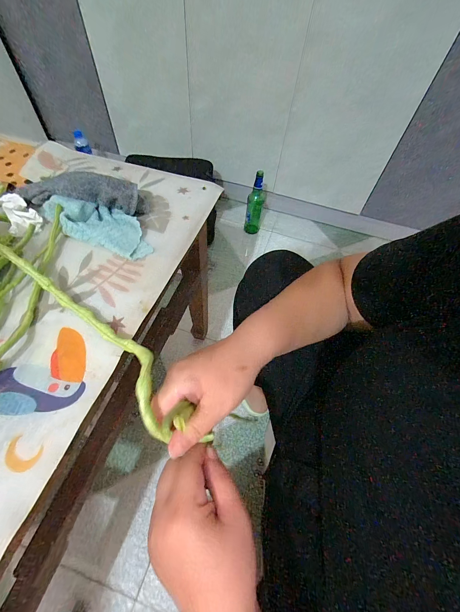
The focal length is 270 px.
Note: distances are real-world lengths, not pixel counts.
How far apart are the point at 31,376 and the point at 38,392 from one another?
0.020 meters

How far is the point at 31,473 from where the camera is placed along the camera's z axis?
0.707ft

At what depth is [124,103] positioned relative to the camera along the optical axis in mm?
1025

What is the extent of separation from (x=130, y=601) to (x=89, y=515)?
18.3 centimetres

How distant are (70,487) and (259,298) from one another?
0.391 m

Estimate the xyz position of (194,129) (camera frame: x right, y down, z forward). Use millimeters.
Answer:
(-135, -666, 998)

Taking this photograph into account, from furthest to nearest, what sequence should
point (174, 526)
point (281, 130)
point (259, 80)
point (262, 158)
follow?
point (262, 158) > point (281, 130) > point (259, 80) > point (174, 526)

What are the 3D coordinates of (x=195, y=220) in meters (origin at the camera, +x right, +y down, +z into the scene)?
(-0.054, -0.133, 0.410)

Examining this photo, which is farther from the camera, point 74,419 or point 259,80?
point 259,80

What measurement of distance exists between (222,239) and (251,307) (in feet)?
2.323

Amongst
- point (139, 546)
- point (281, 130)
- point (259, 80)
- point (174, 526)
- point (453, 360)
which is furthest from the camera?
point (281, 130)

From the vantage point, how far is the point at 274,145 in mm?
992

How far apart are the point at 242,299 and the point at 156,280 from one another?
8.01 inches

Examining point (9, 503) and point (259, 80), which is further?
point (259, 80)

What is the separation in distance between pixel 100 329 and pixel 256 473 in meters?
0.588

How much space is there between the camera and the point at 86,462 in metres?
0.351

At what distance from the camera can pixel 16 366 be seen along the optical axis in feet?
0.877

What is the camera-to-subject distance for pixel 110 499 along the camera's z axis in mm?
622

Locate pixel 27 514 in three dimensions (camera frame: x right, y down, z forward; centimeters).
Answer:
(-15.5, 15.9, 20.3)

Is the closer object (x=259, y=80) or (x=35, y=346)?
(x=35, y=346)

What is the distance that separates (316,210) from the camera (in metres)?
1.198

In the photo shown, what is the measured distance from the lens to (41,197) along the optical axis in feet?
1.270

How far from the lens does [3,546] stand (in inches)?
7.53
